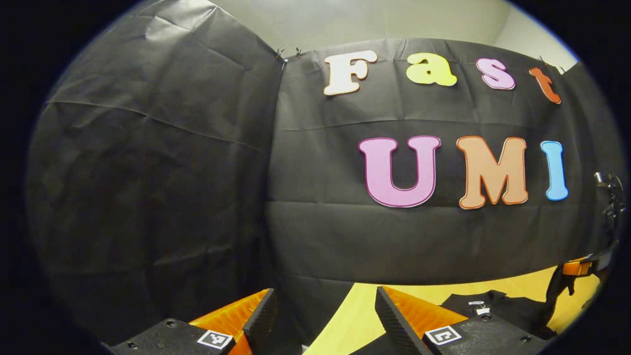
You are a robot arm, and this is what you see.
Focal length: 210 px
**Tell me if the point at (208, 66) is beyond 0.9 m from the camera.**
No.

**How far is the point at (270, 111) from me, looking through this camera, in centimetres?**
Roughly 92.7 cm.

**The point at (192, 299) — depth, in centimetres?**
Roughly 37.3 cm.

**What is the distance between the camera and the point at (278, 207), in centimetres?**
Roughly 89.6 cm.

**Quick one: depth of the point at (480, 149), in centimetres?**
Roughly 55.9 cm.

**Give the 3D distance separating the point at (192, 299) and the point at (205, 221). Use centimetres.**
Roughly 26.5 cm.

